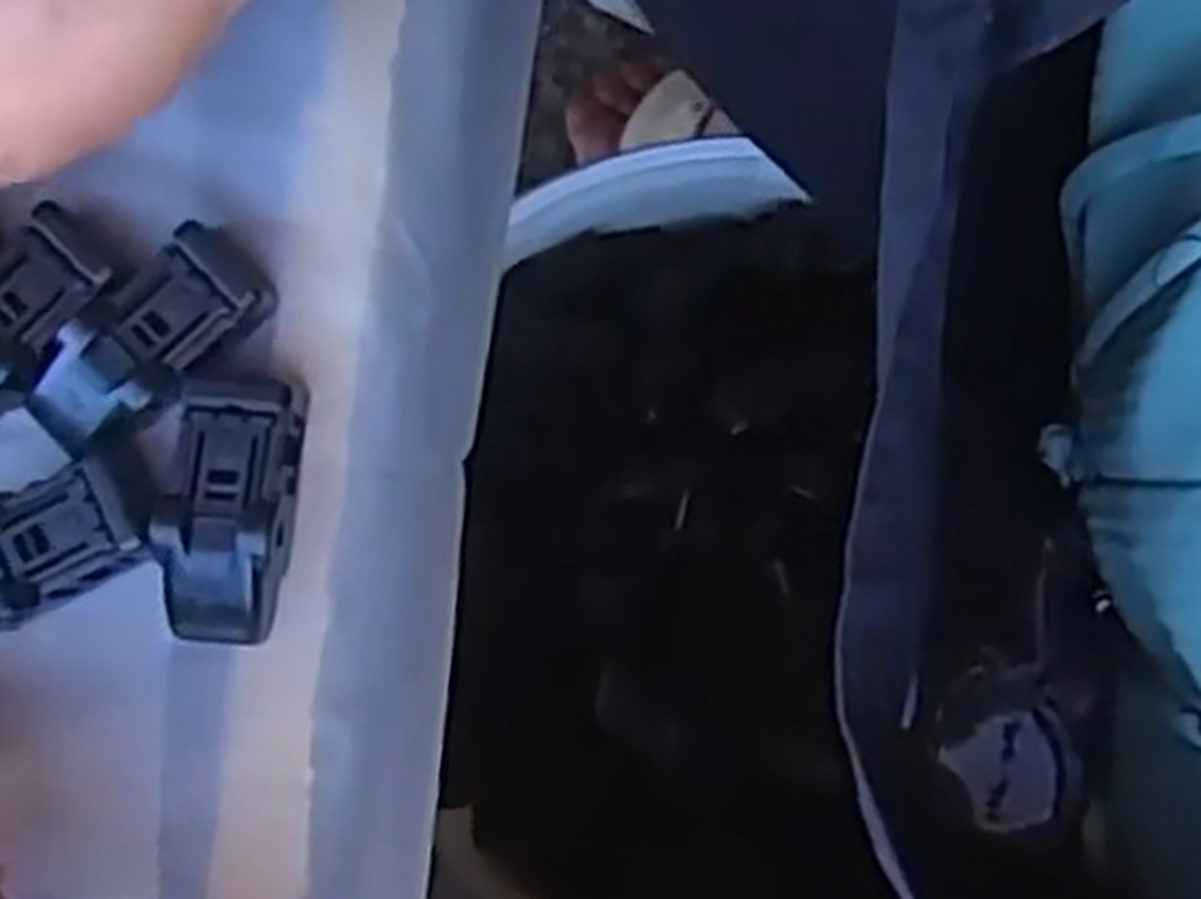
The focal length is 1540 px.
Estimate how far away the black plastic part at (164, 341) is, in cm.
30.0
